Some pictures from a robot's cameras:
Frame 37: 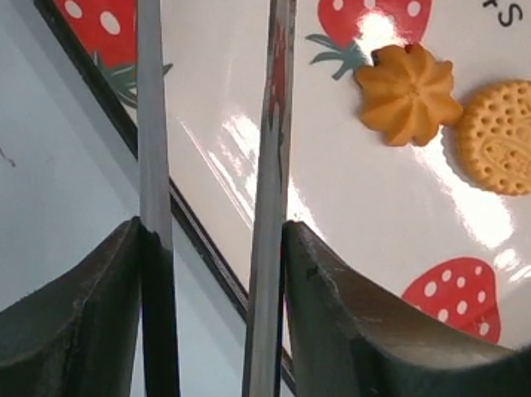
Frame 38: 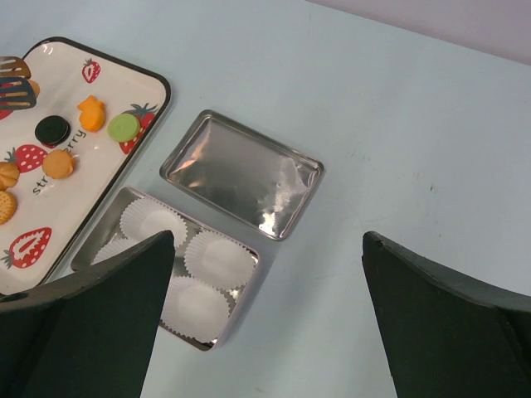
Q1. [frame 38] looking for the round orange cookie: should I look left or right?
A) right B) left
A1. B

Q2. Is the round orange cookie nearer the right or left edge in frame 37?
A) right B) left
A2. A

